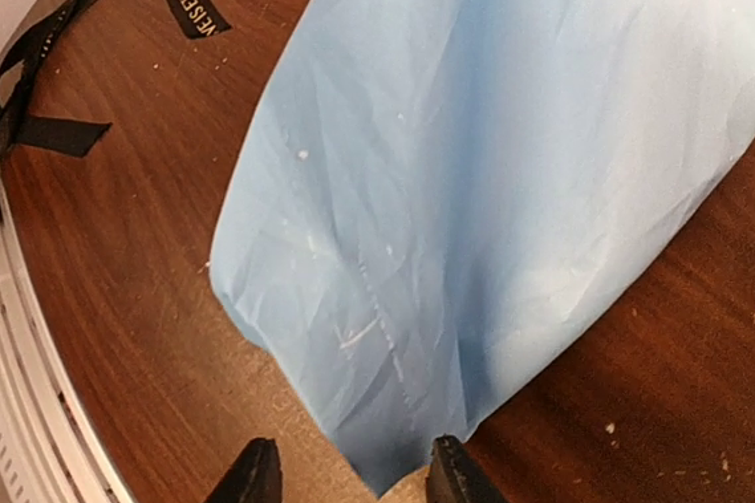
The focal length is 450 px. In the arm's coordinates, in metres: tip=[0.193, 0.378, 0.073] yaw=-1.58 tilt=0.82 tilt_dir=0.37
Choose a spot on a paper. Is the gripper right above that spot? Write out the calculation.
Paper: at (515, 90)
Going straight down, the gripper lands at: (417, 425)
Offset right in the image: about 0.047 m
Offset up in the image: about 0.107 m
Image right, in the arm's axes = (cos(yaw), sin(yaw)) = (cos(-1.58), sin(-1.58)) = (-0.009, -1.000)
Image up, in the arm's axes = (-sin(yaw), cos(yaw)) = (1.000, -0.009)
Move = offset right * image right + offset up * image up = 0.047 * (-0.009, -1.000) + 0.107 * (1.000, -0.009) = (0.107, -0.048) m
Target = tip + move = (0.193, 0.378) + (0.107, -0.048) = (0.300, 0.330) m
Length of the move = sqrt(0.107^2 + (-0.048)^2) = 0.117 m
Lined up (within 0.02 m)? 0.117 >= 0.02, so no
